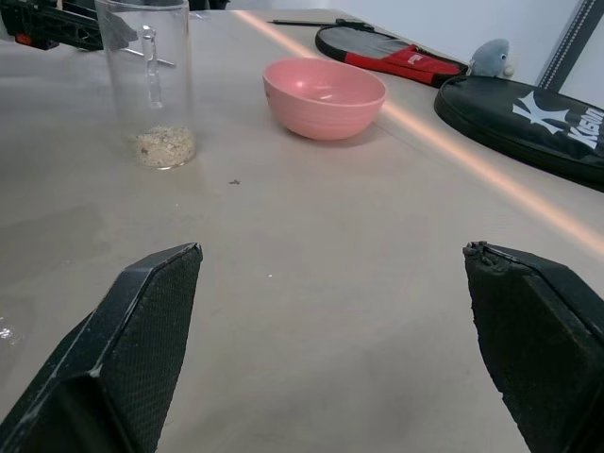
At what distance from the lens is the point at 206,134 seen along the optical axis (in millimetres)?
390

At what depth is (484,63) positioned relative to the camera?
588mm

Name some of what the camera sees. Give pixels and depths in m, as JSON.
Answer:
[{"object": "little oatmeal", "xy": [164, 147], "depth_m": 0.331}]

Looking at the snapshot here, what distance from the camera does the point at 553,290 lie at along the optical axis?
6.9cm

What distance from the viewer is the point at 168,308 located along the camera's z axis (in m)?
0.079

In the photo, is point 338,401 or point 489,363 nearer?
point 489,363

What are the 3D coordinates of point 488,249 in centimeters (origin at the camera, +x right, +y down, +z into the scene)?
(4.7, 0.6, 9.2)

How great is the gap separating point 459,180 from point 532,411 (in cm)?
34.5

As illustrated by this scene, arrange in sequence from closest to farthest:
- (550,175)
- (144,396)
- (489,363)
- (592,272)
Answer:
(144,396) → (489,363) → (592,272) → (550,175)

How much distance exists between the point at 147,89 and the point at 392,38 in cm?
59.3

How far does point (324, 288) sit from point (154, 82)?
8.36 inches

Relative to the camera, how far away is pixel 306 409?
7.03 inches

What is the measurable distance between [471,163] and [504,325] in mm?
380

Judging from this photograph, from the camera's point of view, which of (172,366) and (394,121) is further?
(394,121)

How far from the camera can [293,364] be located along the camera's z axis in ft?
0.653

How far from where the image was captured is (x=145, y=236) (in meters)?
0.267

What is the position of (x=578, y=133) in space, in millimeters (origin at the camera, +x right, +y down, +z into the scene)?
(336, -111, 438)

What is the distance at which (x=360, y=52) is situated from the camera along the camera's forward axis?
24.76 inches
